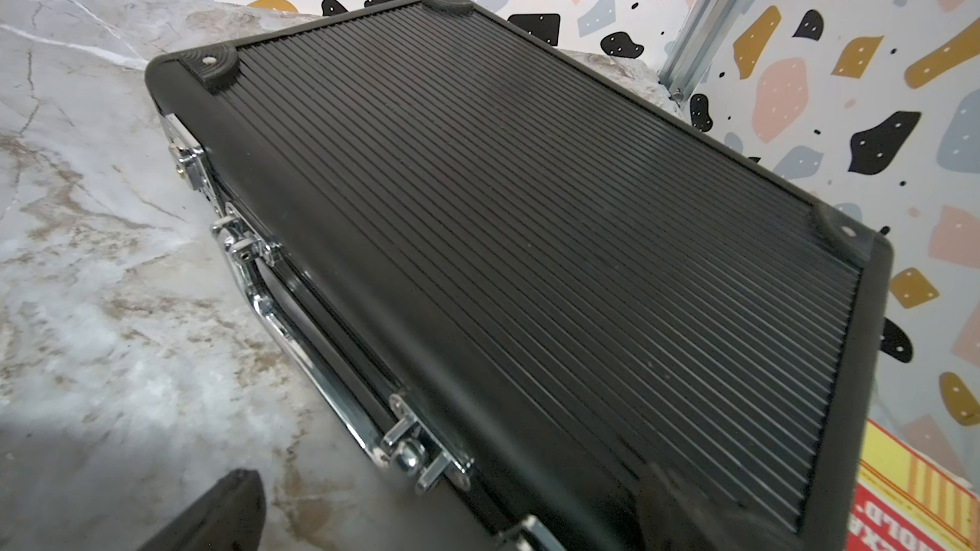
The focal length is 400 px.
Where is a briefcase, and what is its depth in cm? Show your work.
Location: (509, 247)
Endpoints: (160, 113), (851, 508)
Span in pixels = √((851 − 160)² + (508 − 113)²) = 796 px
Real span ≈ 26.8 cm
Distance from the camera = focal length × real span / span in pixels = 400 × 26.8 / 796 = 13.5 cm
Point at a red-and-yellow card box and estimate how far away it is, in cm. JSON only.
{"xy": [910, 529], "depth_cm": 14.7}
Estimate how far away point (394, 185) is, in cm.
15.3
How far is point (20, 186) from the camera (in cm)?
20.3
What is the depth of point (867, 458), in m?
0.16
